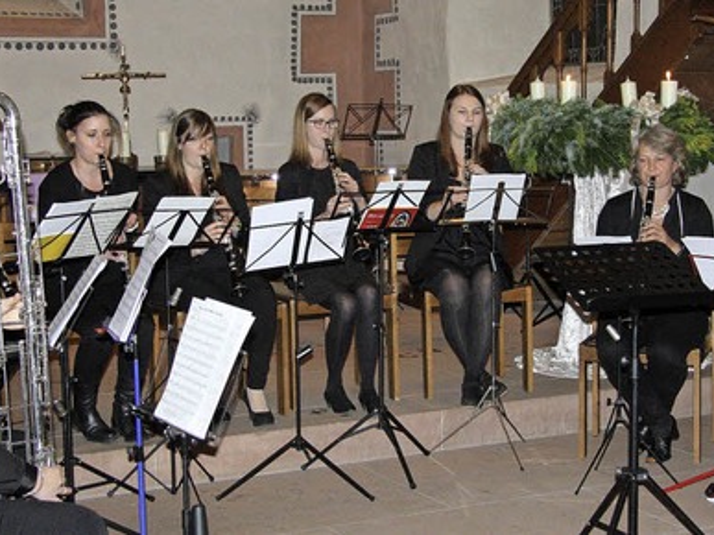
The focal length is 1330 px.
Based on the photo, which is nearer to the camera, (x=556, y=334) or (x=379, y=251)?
(x=379, y=251)

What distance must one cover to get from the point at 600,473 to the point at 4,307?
2585 millimetres

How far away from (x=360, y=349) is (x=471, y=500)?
103 cm

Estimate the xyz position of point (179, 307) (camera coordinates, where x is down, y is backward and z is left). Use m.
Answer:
(0.16, -5.58, 0.73)

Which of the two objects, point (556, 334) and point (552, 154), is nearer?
point (552, 154)

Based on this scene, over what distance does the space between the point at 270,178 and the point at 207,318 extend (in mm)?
5824

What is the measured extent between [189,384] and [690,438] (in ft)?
9.85

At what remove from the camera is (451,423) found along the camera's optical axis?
223 inches

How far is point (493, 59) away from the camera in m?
10.3

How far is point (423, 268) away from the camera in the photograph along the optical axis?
5853 mm

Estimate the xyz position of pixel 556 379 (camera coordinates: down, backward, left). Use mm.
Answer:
(530, -6255, -944)

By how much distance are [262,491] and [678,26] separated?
344 centimetres

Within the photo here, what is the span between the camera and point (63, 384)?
15.3 feet

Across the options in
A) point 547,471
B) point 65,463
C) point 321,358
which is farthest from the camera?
point 321,358

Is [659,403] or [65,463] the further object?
[659,403]

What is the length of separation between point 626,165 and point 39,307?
3251 millimetres

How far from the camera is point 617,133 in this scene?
20.0 ft

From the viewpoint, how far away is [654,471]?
5.22m

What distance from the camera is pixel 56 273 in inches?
213

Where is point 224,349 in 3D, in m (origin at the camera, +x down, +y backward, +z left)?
(0.20, -3.33, 0.33)

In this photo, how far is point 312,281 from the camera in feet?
18.8

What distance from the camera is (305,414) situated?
566 cm

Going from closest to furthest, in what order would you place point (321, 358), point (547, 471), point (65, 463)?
point (65, 463), point (547, 471), point (321, 358)
